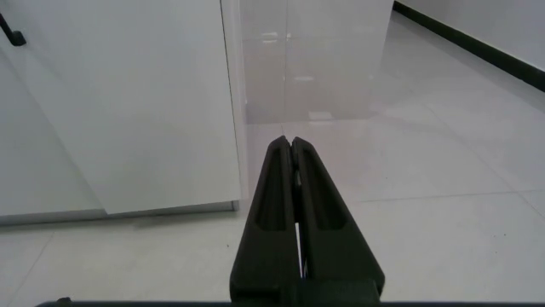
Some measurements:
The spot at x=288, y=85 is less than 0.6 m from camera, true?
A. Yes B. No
B
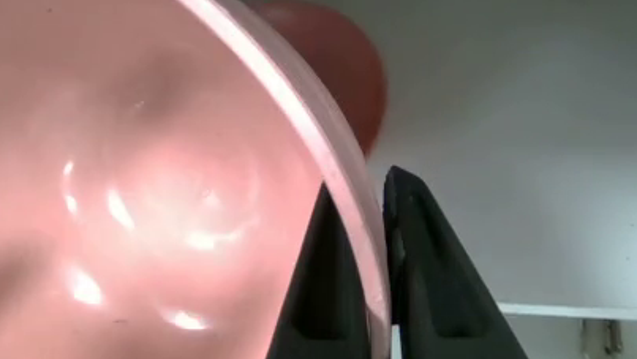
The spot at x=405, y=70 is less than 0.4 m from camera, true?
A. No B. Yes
B
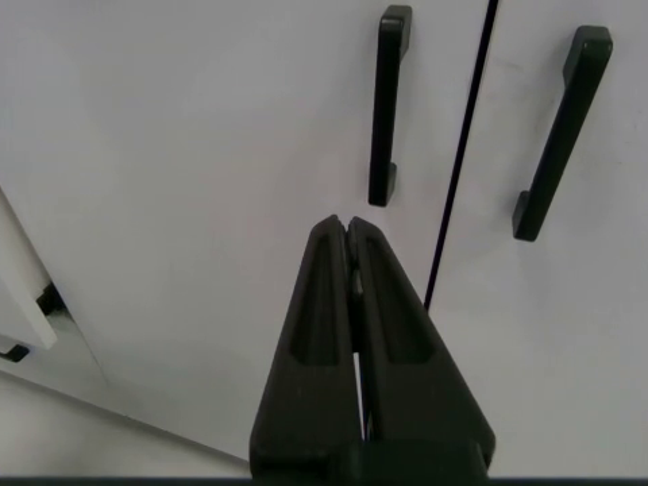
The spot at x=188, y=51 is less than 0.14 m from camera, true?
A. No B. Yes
A
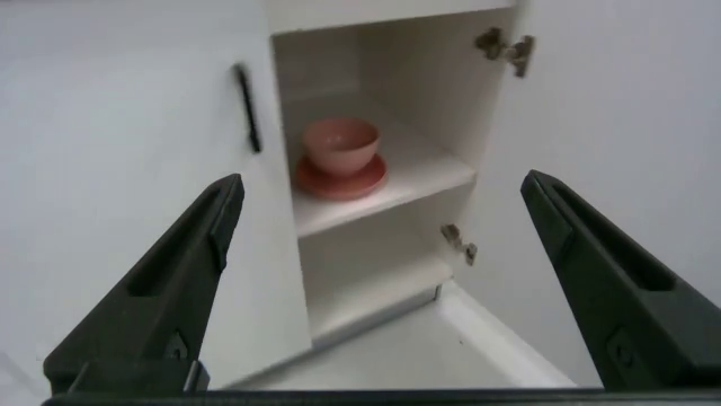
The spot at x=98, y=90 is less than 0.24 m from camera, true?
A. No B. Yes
A
